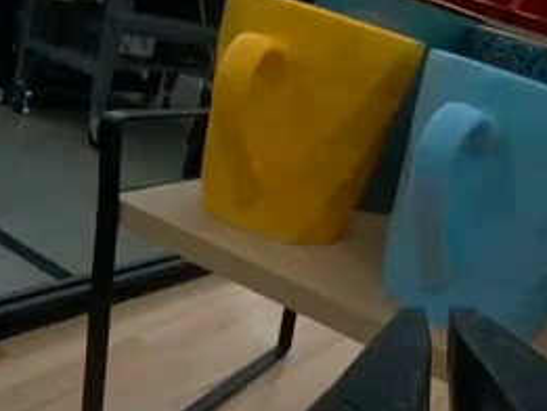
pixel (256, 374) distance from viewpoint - 46.6 cm.
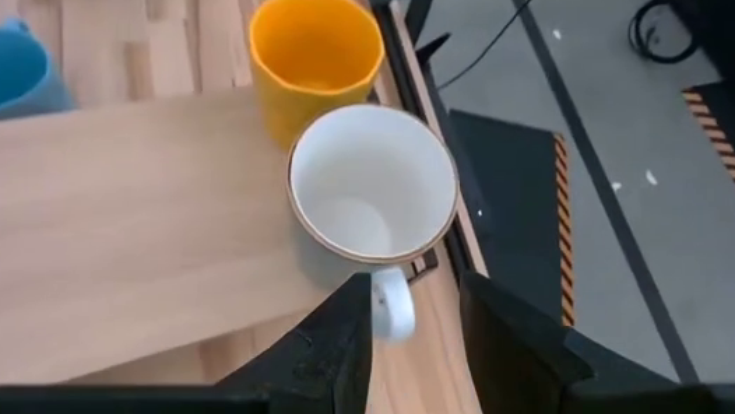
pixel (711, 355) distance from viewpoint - 147.5 cm.
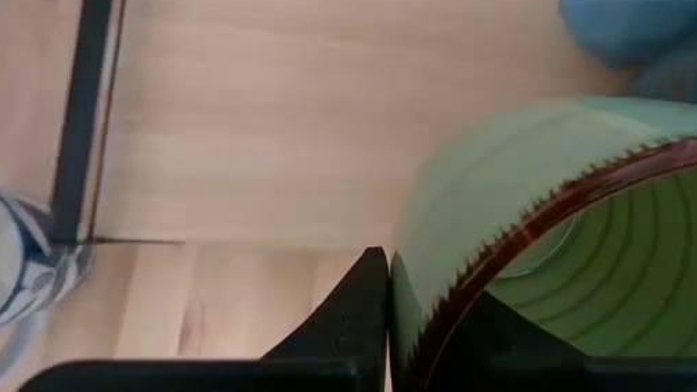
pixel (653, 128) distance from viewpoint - 6.8 cm.
